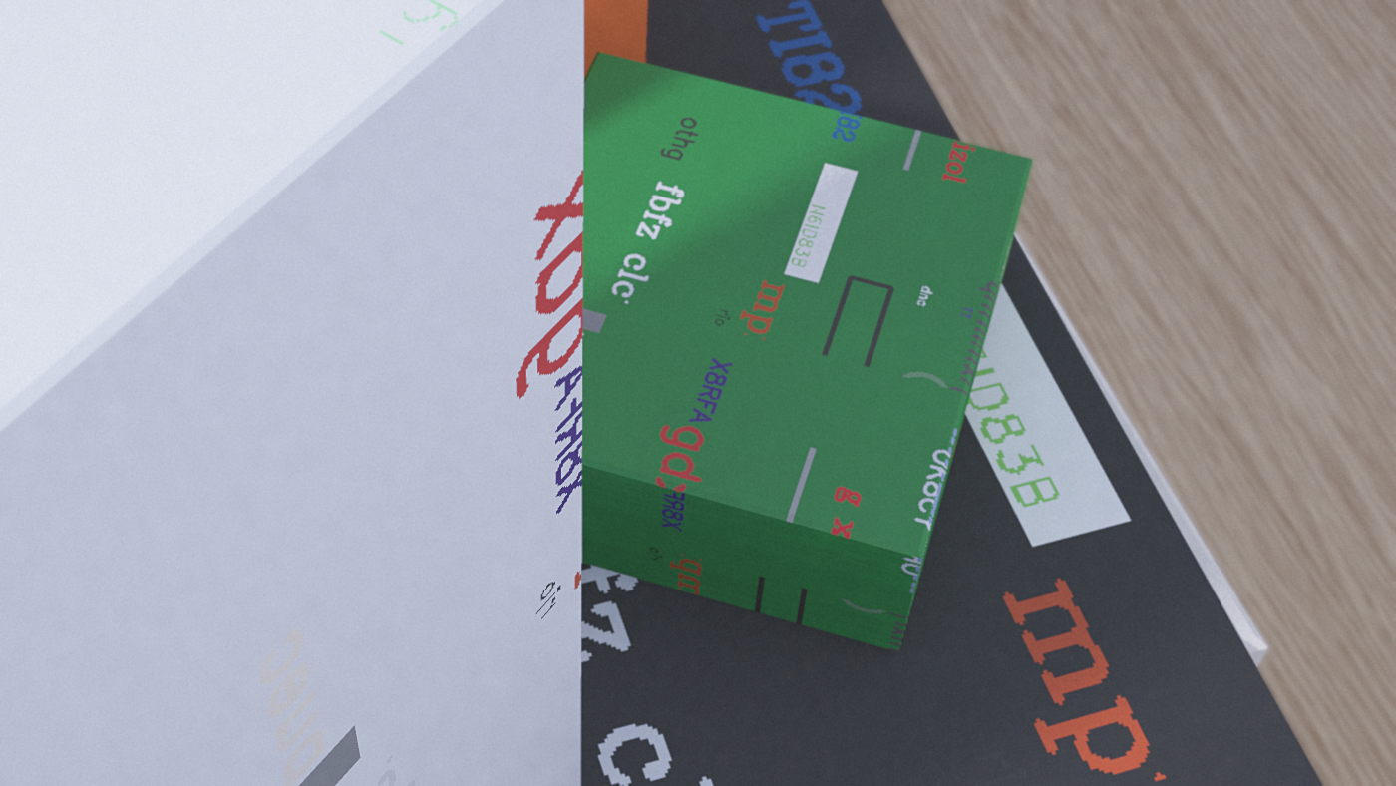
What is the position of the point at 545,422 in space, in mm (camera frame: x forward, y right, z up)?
(217, -16, -3)

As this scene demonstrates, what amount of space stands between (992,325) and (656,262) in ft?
0.22

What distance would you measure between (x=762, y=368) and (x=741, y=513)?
1.02 inches

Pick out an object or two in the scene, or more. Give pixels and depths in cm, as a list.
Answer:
- box [778,341]: 31.7 cm

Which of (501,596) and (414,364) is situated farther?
(501,596)

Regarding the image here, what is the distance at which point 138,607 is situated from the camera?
0.539ft

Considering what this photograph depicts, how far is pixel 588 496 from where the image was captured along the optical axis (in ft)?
1.01

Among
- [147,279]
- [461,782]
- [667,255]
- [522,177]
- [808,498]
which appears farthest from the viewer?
[667,255]

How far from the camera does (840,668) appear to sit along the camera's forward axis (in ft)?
1.03

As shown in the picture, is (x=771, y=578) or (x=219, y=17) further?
(x=771, y=578)

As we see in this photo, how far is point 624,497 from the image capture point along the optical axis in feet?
1.00

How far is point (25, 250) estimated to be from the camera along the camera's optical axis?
14.6 cm

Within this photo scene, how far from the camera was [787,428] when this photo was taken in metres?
0.31

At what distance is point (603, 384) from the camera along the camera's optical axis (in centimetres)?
31.1

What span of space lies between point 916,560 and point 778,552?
22 mm

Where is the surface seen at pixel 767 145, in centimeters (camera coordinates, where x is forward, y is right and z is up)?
(34.3, 1.2, 4.2)

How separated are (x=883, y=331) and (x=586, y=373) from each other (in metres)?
0.05

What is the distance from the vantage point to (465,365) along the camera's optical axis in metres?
0.19
